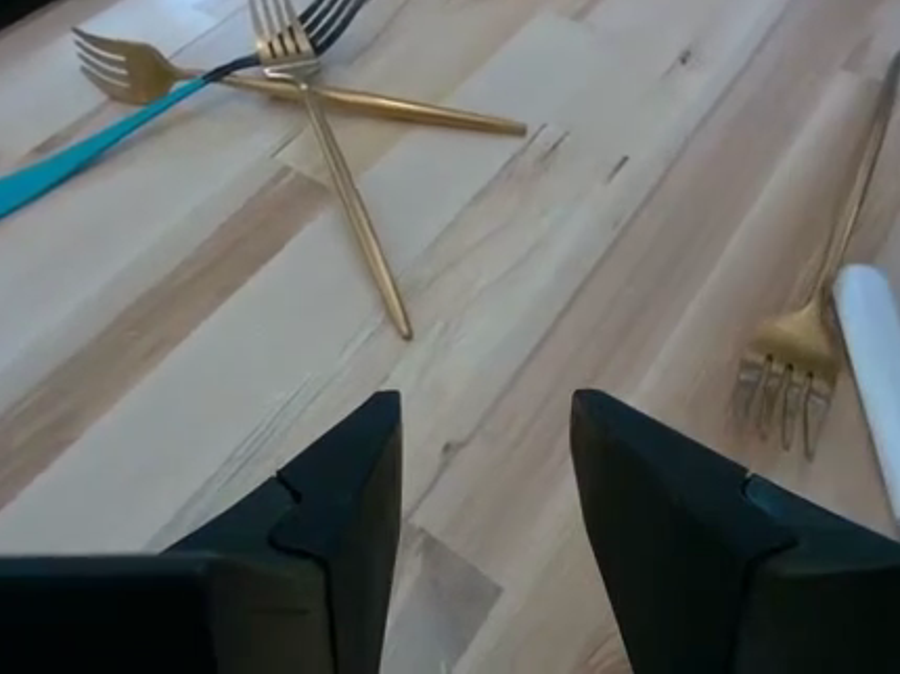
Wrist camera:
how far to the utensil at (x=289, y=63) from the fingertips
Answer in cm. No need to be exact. 24 cm
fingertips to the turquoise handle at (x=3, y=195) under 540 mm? yes
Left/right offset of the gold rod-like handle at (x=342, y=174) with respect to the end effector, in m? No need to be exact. 0.04 m left
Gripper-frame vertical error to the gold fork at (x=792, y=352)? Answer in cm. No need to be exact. 3 cm down
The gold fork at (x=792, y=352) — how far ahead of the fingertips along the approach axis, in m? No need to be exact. 0.10 m
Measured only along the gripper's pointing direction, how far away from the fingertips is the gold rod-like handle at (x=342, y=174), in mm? 172 mm
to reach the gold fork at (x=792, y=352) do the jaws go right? yes
